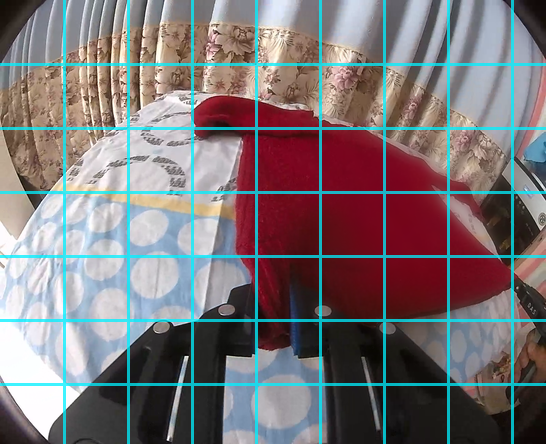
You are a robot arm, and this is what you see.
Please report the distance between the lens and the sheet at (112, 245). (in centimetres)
about 16.7 cm

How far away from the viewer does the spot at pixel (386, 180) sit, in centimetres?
about 33.2 cm

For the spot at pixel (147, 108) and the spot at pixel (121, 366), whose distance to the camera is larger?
the spot at pixel (147, 108)

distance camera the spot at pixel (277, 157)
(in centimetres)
about 30.1 cm

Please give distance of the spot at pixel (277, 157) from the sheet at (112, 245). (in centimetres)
about 24.5 cm

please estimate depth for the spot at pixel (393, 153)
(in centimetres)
about 45.2 cm

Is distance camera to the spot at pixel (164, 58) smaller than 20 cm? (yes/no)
no

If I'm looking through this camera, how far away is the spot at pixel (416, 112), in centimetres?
about 63.1 cm

